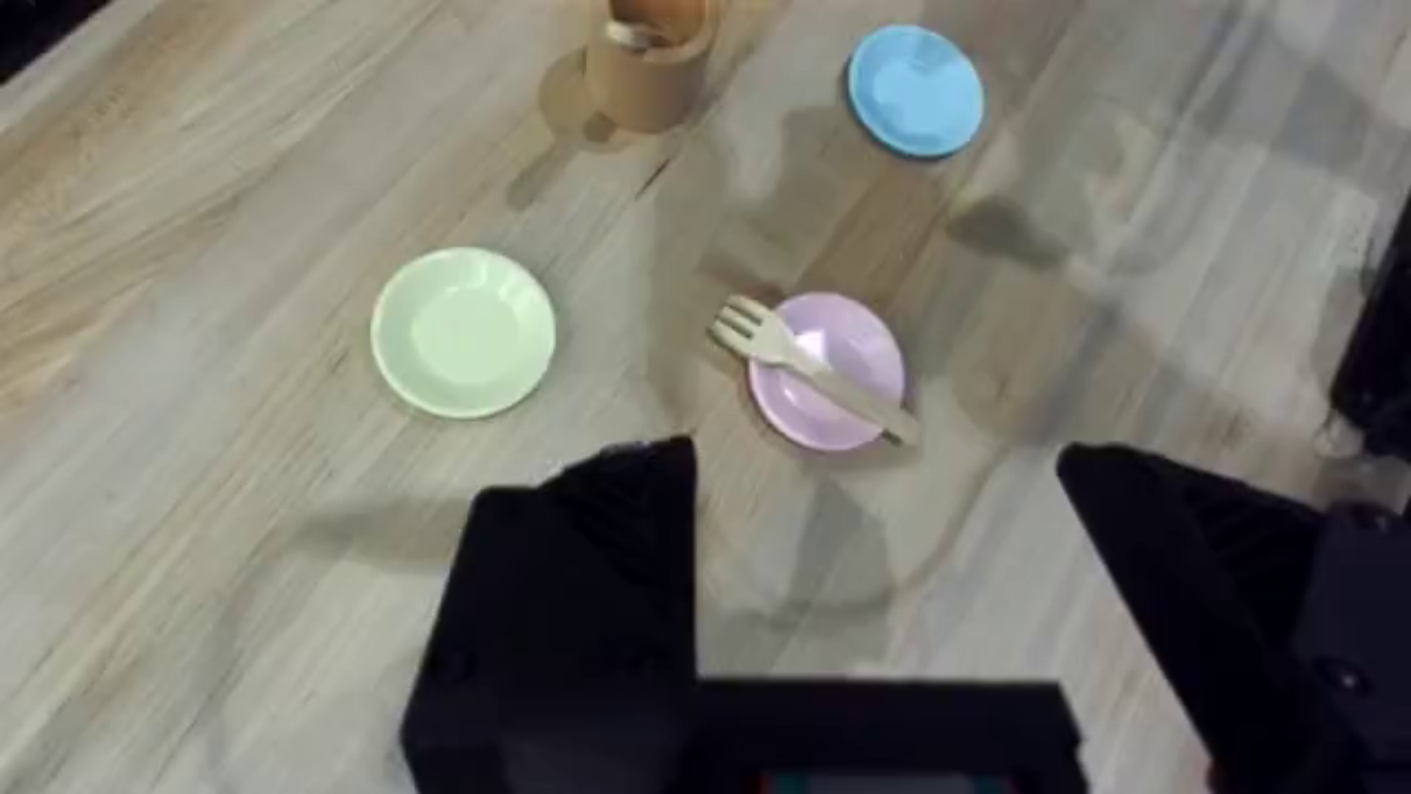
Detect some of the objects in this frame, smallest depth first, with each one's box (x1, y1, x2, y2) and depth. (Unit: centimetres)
- light green plate: [370, 249, 556, 419]; 36.4 cm
- wooden cup: [584, 0, 719, 132]; 37.6 cm
- wooden fork: [710, 296, 922, 446]; 38.1 cm
- purple plate: [747, 293, 906, 452]; 39.9 cm
- blue plate: [849, 24, 985, 157]; 44.4 cm

